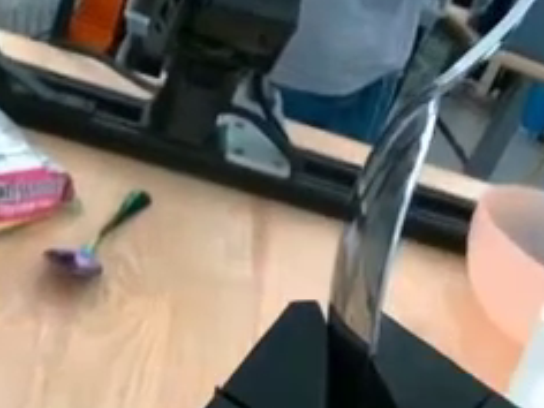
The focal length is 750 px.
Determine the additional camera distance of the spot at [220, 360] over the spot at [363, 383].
Roughly 0.287 m
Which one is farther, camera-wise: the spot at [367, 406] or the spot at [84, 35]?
The spot at [84, 35]
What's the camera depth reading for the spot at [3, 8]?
Roughly 2.901 m
